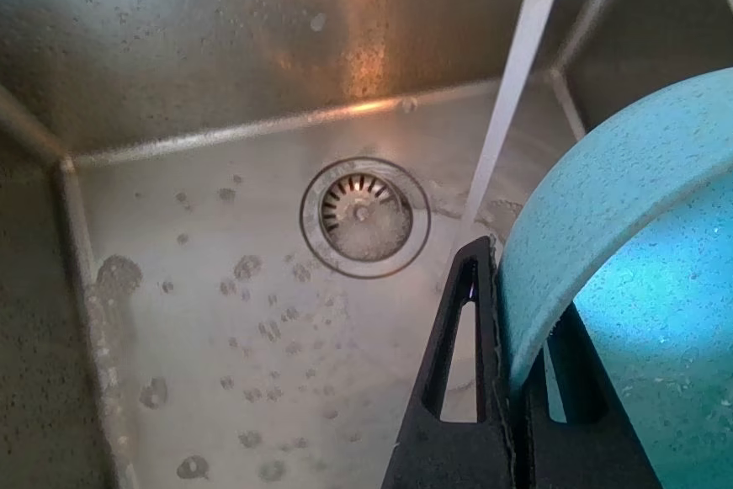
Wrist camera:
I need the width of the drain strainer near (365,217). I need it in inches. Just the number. 4.9
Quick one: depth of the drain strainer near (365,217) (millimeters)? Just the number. 533
